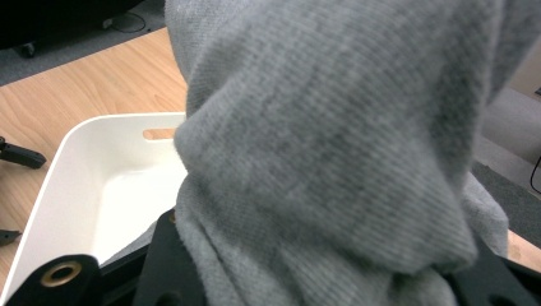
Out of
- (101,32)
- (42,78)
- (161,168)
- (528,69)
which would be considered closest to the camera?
(161,168)

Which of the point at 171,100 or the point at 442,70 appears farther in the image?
the point at 171,100

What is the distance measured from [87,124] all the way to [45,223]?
10.2cm

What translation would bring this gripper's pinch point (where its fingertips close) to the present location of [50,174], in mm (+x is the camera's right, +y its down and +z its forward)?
(-201, 12, 129)

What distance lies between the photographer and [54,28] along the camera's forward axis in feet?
4.18

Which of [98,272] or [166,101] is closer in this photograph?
[98,272]

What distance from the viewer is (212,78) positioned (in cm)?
6.3

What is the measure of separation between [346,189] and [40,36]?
172.0 centimetres

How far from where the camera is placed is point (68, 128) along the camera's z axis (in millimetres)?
386

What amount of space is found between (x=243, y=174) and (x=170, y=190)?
0.32 m

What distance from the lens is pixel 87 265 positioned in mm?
65

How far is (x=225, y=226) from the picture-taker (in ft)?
0.22

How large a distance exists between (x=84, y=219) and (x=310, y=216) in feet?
1.06

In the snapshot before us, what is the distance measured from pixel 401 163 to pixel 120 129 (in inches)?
12.39

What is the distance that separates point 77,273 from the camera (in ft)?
0.21

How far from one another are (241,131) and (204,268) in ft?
0.11

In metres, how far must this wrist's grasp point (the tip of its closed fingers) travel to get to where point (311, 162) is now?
0.06

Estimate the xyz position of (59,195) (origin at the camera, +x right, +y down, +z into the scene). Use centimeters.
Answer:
(-19.2, 3.9, 25.1)

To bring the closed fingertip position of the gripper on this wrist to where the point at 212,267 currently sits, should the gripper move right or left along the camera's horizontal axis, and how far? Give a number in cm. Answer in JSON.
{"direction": "left", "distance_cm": 2.2}

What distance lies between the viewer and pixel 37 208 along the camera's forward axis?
8.76 inches

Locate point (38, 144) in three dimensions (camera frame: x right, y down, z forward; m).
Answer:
(-0.307, -0.011, 0.365)

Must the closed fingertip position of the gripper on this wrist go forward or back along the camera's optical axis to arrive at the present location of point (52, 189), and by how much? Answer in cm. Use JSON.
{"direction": "forward", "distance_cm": 13.0}

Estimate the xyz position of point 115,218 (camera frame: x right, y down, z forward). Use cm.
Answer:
(-17.8, 7.6, 31.9)

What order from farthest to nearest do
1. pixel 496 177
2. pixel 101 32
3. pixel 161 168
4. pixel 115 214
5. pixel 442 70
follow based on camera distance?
1. pixel 101 32
2. pixel 496 177
3. pixel 161 168
4. pixel 115 214
5. pixel 442 70

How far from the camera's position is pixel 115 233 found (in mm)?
308

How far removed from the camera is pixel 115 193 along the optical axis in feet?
1.11
